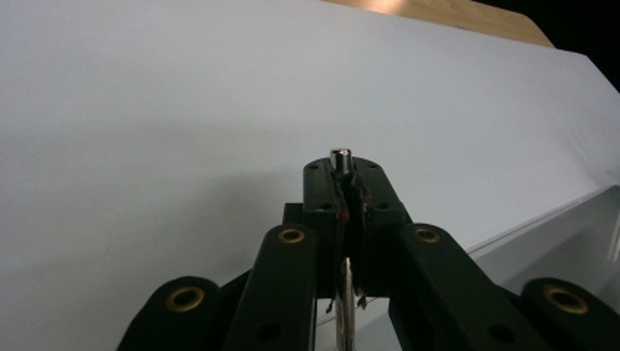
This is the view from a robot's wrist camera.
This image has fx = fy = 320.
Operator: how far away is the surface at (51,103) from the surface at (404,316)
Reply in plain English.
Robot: Around 5.3 in.
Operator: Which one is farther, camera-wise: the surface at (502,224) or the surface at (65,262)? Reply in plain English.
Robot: The surface at (502,224), I'd say.
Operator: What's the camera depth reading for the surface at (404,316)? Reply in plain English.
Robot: About 2.8 in.
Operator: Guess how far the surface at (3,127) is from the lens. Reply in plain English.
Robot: I'd estimate 4.0 in.
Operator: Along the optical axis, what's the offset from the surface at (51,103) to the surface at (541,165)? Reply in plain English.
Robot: By about 5.3 in.
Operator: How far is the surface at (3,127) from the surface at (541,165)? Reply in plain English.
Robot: Looks like 12.5 in.
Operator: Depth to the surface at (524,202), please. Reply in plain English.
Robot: 8.4 in, roughly.
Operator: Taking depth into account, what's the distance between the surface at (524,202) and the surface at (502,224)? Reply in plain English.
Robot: I get 1.5 in.
